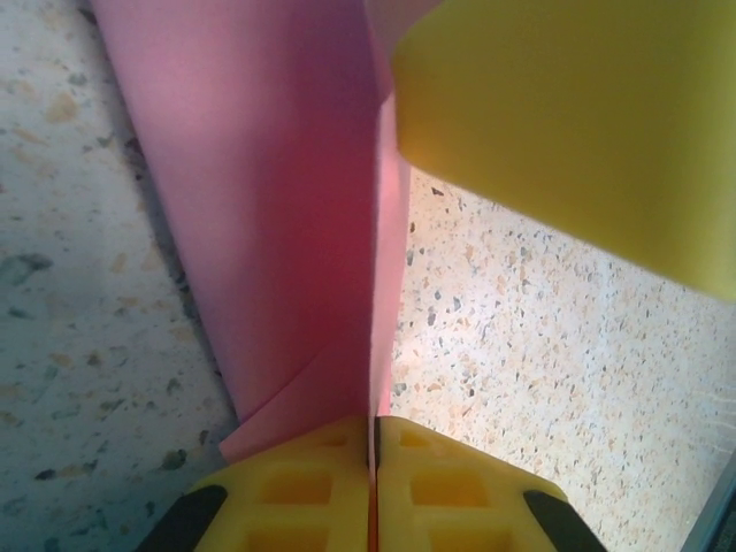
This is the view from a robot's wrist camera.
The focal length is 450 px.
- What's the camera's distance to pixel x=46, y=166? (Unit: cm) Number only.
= 6.0
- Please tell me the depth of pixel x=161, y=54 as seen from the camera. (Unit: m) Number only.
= 0.066
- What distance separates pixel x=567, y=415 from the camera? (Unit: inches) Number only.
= 6.2
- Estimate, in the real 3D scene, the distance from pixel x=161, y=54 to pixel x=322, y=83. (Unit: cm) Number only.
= 2.8
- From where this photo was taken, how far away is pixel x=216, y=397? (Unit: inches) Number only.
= 3.0
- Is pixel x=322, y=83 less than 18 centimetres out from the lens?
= yes
